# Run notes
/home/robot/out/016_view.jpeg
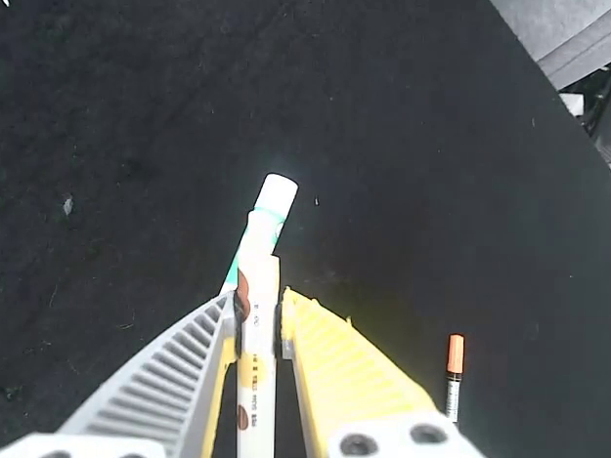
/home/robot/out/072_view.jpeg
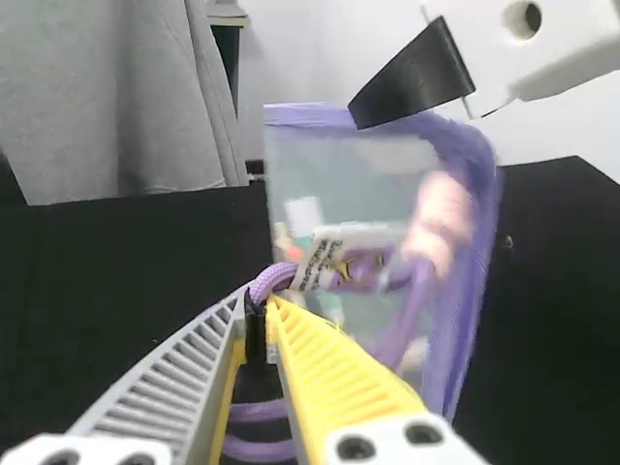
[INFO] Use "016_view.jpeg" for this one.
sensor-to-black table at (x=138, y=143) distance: 0.244 m.
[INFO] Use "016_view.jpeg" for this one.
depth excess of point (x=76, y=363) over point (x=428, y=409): 0.147 m.
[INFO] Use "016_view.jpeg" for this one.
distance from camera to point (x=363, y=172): 0.300 m.
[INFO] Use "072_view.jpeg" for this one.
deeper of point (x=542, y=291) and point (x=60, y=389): Point (x=542, y=291).
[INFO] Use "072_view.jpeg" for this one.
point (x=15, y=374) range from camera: 0.349 m.
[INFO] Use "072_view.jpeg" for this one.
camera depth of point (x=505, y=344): 0.410 m.
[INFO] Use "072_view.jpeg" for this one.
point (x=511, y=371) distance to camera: 0.385 m.
